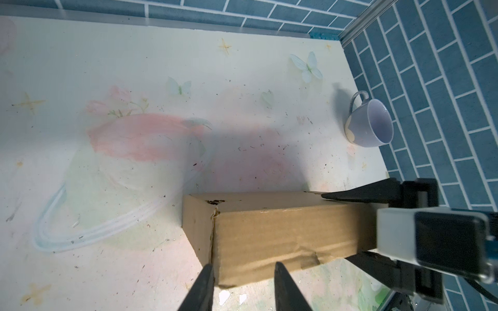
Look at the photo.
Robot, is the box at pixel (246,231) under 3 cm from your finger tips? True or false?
False.

